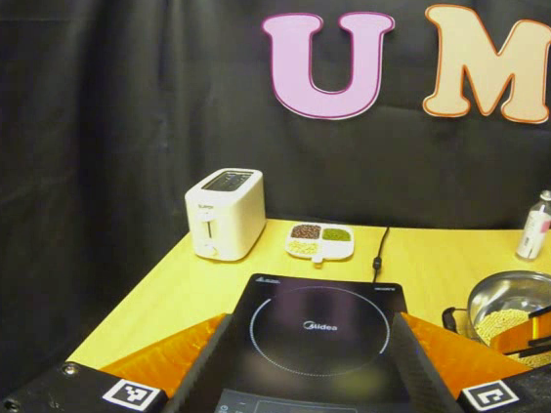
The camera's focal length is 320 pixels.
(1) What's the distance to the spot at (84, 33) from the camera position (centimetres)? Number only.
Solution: 47.2
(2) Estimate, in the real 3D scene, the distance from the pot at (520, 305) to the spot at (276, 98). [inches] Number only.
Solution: 27.9
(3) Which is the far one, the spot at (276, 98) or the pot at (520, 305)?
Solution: spot at (276, 98)
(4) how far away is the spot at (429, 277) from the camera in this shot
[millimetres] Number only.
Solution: 560
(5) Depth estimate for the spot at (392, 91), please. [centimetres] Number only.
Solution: 61.0
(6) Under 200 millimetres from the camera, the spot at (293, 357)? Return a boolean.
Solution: False
